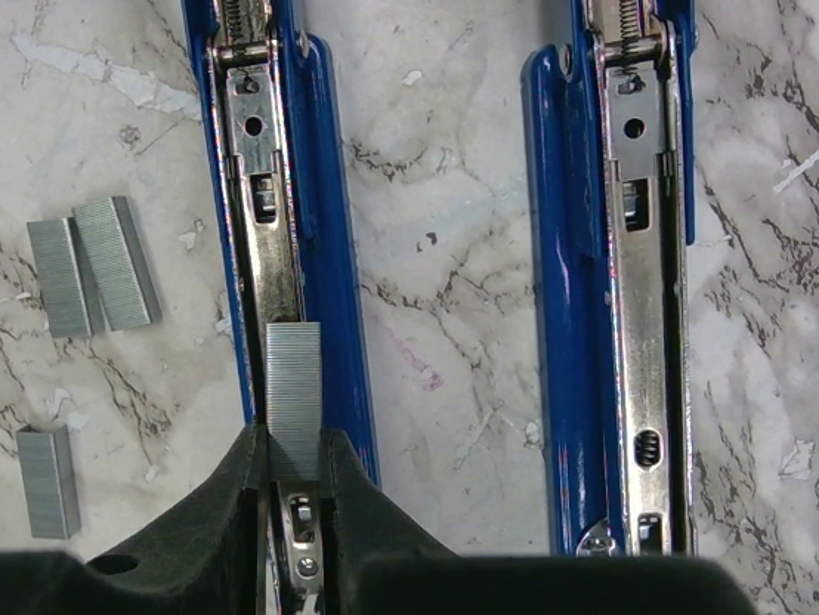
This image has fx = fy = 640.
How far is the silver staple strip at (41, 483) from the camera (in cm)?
19.6
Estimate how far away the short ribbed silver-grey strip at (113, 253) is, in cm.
16.7
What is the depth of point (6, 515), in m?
0.207
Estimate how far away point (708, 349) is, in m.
0.166
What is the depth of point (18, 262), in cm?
18.3
